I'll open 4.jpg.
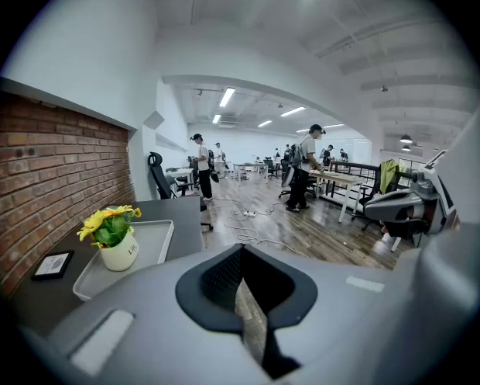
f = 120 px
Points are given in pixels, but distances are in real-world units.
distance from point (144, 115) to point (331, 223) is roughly 3.0 metres
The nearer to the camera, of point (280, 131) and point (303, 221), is point (303, 221).
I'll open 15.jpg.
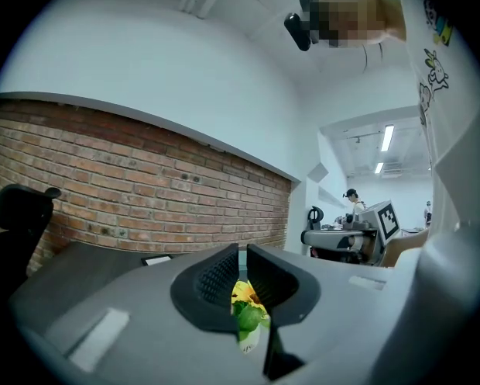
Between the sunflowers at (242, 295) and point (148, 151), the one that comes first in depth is the sunflowers at (242, 295).
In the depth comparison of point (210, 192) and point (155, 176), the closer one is point (155, 176).
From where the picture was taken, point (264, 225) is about 1.0 metres away.
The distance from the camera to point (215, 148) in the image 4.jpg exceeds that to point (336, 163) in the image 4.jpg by 2.8 metres.
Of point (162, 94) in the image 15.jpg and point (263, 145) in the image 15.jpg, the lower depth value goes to point (162, 94) in the image 15.jpg.
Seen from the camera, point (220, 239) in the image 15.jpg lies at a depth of 0.8 metres.
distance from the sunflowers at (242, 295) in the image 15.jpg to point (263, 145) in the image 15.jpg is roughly 0.8 metres
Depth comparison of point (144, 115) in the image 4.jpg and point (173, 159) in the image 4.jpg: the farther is point (173, 159) in the image 4.jpg.
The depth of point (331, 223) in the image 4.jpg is 1.6 metres.
